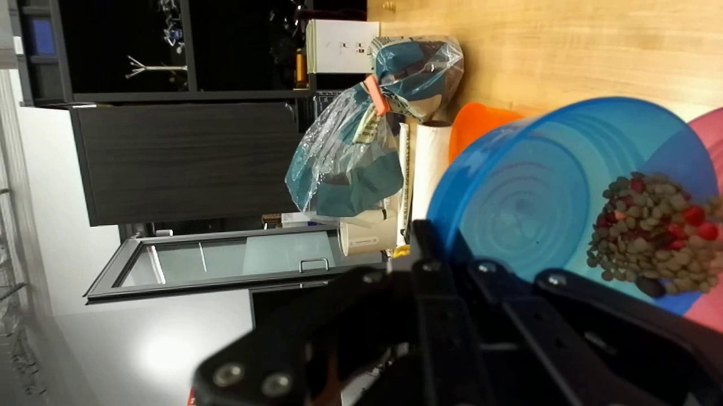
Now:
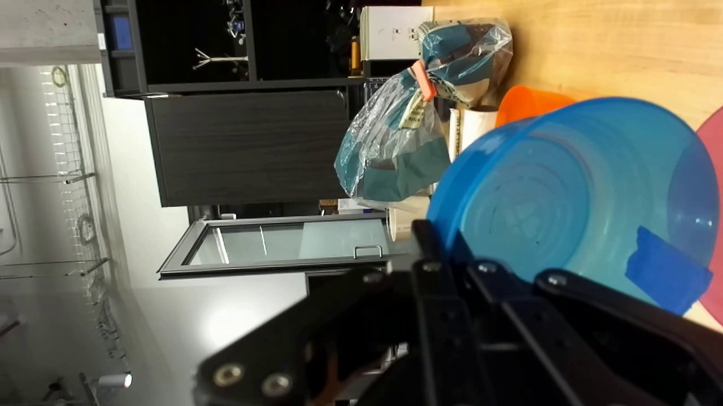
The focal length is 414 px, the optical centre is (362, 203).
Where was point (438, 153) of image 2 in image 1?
[390, 167]
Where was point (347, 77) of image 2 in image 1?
[292, 89]
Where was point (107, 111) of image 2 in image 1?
[24, 121]
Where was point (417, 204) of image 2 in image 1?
[370, 219]
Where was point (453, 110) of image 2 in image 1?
[403, 125]
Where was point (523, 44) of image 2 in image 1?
[472, 62]
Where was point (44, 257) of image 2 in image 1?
out of view
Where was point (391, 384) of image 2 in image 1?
on the gripper
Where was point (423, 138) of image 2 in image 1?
[375, 152]
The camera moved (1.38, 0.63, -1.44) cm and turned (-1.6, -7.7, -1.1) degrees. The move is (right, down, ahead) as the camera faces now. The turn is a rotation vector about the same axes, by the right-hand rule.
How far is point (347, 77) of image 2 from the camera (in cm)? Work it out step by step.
Same point in image 1: (292, 89)
Lens distortion: small
Without the rotation = (292, 89) rotated by (1.6, 7.7, 1.1) degrees = (350, 77)
Disparity in x = 350 - 347 = 3 px, too small to triangulate
Depth ≈ 138.9 cm
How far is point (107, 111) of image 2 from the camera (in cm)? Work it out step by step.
Same point in image 1: (24, 121)
Lens distortion: small
Without the rotation = (24, 121) rotated by (1.6, 7.7, 1.1) degrees = (108, 112)
Disparity in x = 108 - 107 = 1 px, too small to triangulate
Depth ≈ 349.4 cm
